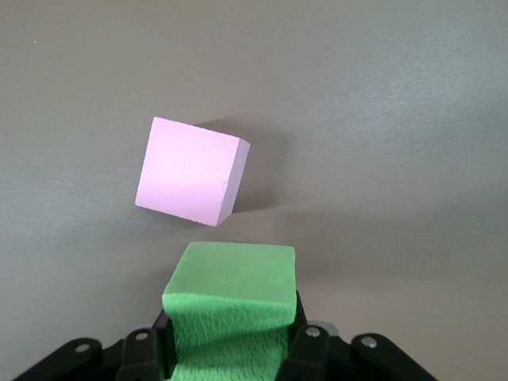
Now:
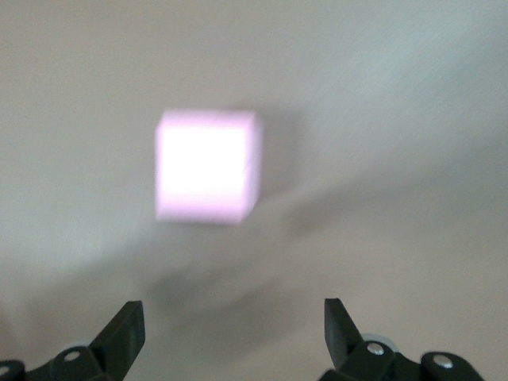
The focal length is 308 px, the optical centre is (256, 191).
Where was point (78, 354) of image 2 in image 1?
on the gripper
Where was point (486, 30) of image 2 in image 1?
[483, 96]
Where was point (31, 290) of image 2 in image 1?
out of view
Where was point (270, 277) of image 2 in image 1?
hidden
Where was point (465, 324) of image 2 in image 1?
hidden
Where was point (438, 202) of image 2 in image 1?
[404, 243]
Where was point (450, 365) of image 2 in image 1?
on the gripper
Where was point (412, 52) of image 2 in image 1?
[414, 99]
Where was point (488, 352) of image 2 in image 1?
out of view
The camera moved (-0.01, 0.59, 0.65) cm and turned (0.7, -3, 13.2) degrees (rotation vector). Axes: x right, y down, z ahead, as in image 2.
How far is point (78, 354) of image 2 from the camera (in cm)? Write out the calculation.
Same point in image 1: it moves with the camera, so can't triangulate
Depth ≈ 10.2 cm
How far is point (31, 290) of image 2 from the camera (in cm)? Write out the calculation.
Same point in image 1: out of view, so can't triangulate
Depth ≈ 29.3 cm
